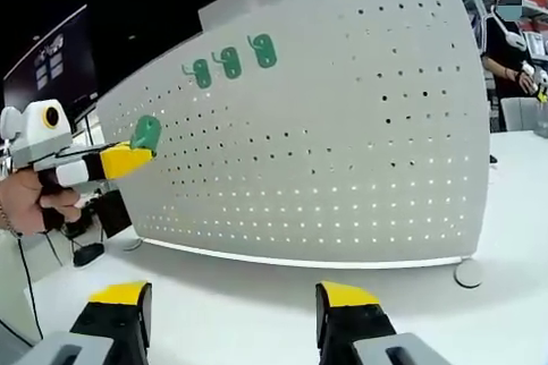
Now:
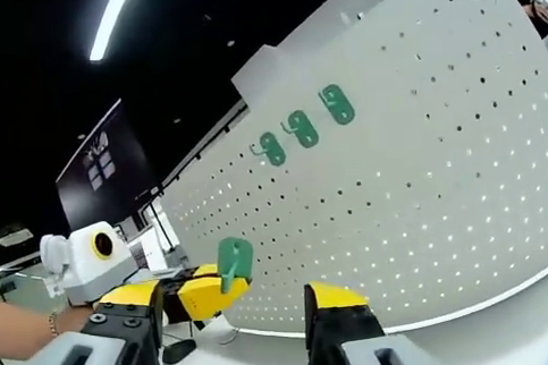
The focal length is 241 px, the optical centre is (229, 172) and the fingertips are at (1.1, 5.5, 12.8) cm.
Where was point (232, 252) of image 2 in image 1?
[145, 127]
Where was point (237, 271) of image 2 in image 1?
[146, 142]
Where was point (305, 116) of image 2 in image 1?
[236, 53]
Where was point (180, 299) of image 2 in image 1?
[101, 158]
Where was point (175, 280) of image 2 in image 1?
[100, 148]
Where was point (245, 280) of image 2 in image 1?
[151, 152]
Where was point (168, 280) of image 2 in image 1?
[95, 149]
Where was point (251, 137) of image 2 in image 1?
[186, 60]
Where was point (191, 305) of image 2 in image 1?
[107, 163]
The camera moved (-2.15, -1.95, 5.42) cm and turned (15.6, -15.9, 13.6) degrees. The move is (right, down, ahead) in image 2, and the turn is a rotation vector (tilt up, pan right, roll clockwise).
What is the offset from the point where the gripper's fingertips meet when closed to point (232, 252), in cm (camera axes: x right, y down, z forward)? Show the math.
In image 1: (145, 127)
Lens distortion: too large to triangulate
Estimated depth: about 16.0 cm
Right of the camera: about 0.3 cm
Down from the camera: about 5.5 cm
From the fingertips = (right, down, depth) - fingertips = (0.3, 5.5, 16.0) - (1.1, 5.5, 12.8) = (-0.8, 0.0, 3.2) cm
If I closed now, would that point be between the fingertips? no
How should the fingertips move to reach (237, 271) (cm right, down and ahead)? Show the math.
In image 1: (146, 142)
Lens distortion: too large to triangulate
Estimated depth: about 15.7 cm
Right of the camera: about 0.6 cm
Down from the camera: about 6.9 cm
From the fingertips = (right, down, depth) - fingertips = (0.6, 6.9, 15.7) - (1.1, 5.5, 12.8) = (-0.5, 1.4, 2.9) cm
If I closed now, would that point be between the fingertips? no
